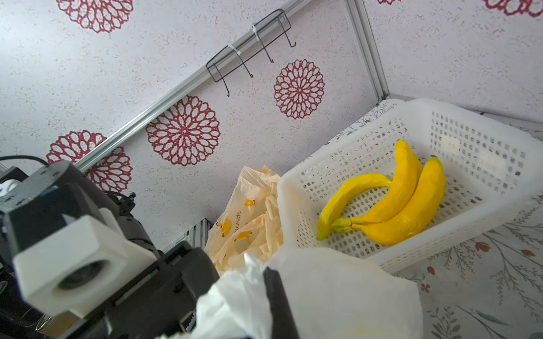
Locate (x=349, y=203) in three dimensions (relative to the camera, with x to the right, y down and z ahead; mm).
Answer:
(170, 69, 500)

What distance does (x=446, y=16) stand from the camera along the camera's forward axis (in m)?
0.454

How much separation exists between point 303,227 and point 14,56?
749mm

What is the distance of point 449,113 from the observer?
393mm

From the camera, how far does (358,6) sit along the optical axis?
2.034ft

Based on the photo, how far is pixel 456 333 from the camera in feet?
0.947

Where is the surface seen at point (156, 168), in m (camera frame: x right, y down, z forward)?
(-0.358, -0.004, 0.678)

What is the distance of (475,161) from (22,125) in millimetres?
986

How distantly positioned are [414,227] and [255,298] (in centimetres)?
35.7

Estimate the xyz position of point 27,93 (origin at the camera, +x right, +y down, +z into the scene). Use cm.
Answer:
(-60.0, -17.5, 51.4)

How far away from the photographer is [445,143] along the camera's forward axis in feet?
1.388

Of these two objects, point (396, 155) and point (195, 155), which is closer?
point (396, 155)

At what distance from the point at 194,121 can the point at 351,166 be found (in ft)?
1.480

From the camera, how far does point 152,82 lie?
578 millimetres

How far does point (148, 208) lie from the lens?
722 mm

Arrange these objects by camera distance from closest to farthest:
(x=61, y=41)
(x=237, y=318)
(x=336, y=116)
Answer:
1. (x=237, y=318)
2. (x=61, y=41)
3. (x=336, y=116)

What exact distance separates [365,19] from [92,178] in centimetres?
91.0

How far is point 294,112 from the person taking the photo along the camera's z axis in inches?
28.62

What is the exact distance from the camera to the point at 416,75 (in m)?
0.611

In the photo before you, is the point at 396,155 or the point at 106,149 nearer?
the point at 396,155

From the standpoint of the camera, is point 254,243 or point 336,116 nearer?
point 254,243

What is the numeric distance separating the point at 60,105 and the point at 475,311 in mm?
891

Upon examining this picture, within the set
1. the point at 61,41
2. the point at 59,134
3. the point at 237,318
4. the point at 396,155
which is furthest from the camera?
the point at 59,134
